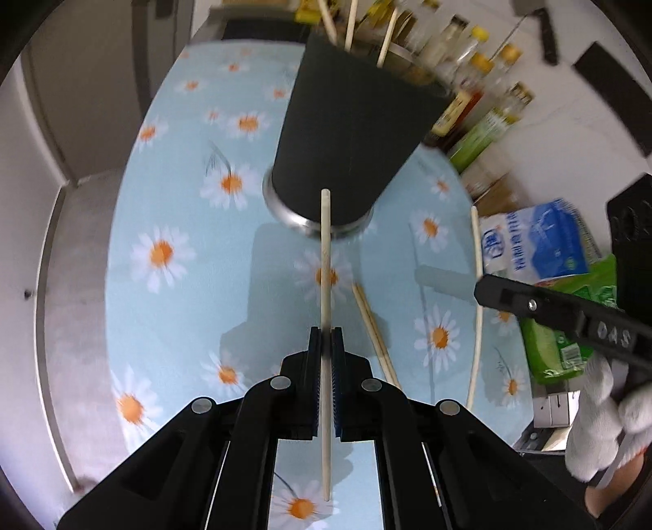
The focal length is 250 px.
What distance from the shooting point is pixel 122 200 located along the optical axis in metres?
0.185

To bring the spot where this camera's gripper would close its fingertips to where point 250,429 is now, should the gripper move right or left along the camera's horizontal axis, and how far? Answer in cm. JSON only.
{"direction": "left", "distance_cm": 2.1}

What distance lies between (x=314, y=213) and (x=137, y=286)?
0.168 m

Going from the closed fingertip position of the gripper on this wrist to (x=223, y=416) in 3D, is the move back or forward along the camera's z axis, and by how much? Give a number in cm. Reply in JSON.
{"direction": "back", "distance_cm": 6.2}

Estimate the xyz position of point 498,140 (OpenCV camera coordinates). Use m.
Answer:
(0.273, -0.213, 0.293)

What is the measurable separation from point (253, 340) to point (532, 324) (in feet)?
1.206

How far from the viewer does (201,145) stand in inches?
9.37

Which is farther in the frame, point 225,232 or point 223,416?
point 225,232

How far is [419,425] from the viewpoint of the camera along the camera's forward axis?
0.220 feet

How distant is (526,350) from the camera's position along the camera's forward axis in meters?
0.274

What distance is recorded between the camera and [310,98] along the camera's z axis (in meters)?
0.130

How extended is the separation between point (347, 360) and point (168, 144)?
30.0 centimetres

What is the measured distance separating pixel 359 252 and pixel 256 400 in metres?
0.193

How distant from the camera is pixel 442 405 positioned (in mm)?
66

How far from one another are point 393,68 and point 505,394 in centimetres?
38.3

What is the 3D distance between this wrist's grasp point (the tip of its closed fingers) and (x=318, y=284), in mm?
92

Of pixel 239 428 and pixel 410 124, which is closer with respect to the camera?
pixel 239 428

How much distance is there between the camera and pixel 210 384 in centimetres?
16.1

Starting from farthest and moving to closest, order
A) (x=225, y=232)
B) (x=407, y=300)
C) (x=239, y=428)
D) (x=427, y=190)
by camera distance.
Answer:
(x=427, y=190), (x=407, y=300), (x=225, y=232), (x=239, y=428)

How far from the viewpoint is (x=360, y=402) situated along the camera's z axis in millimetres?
74

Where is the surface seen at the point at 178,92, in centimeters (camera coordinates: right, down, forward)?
(-23.3, -28.1, 26.4)

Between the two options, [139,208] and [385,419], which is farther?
[139,208]

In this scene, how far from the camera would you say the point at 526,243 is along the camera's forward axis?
265 mm

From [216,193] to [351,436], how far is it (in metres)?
0.233

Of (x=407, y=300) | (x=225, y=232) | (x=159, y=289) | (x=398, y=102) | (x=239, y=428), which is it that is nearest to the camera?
(x=239, y=428)

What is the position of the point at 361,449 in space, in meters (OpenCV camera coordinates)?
(0.029, 0.148, 0.173)

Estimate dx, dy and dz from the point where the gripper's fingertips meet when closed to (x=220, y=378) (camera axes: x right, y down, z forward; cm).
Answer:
(-8.0, 4.5, 3.5)
